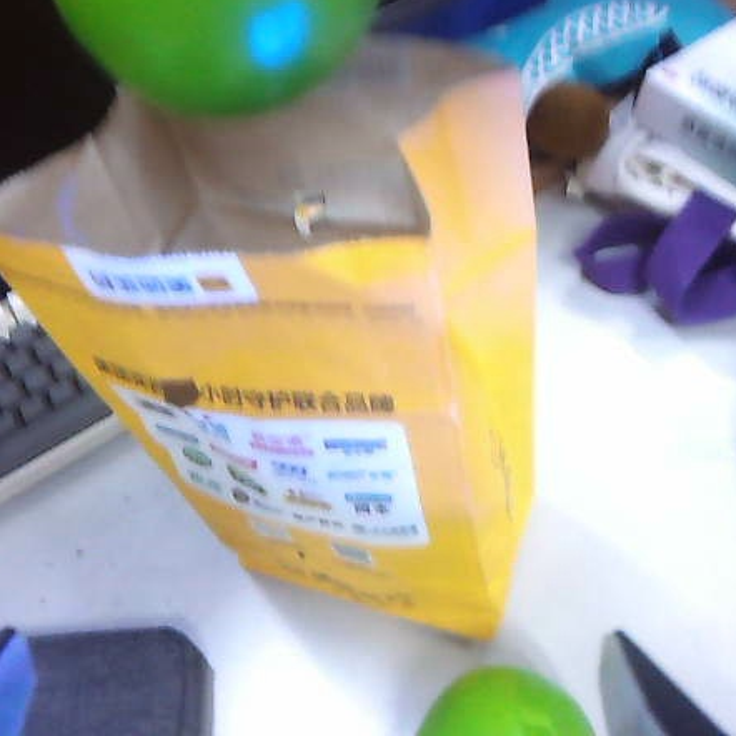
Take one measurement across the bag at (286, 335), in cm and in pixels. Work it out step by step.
Real span ~ 18.1 cm
Edges: (48, 332), (531, 340)
Span in the image = sqrt((531 - 48)**2 + (340 - 332)**2) = 483 px
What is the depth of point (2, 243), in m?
0.222
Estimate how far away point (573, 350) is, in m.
0.510
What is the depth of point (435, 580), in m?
0.341
